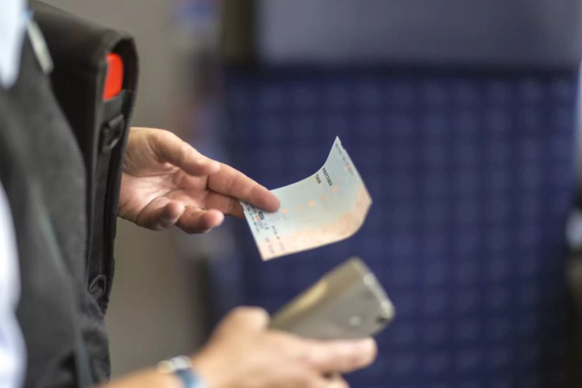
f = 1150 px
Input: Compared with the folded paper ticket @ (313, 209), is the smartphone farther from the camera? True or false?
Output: false
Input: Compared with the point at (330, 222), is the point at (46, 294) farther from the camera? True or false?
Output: false
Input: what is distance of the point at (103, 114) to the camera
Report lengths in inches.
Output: ~40.1 in
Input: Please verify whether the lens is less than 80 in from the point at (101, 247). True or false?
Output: true
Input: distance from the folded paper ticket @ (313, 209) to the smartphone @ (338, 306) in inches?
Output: ~7.6 in
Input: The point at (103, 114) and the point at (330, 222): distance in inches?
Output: ~9.4 in
